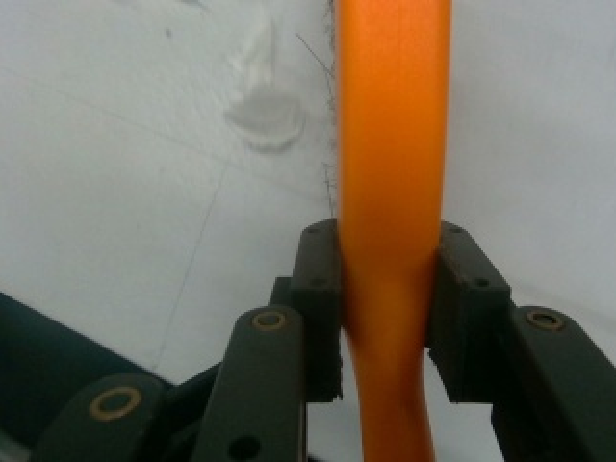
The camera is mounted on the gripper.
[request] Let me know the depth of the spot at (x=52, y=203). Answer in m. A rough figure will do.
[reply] It's 0.22 meters away.
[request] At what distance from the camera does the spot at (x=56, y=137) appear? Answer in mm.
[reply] Roughly 215 millimeters from the viewpoint.
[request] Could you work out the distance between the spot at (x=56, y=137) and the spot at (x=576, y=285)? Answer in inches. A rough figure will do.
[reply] The distance is about 10 inches.
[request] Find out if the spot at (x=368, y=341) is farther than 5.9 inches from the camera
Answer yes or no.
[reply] no
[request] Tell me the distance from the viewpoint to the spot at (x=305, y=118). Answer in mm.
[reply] Maybe 181 millimeters.
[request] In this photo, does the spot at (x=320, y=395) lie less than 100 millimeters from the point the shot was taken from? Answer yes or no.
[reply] yes
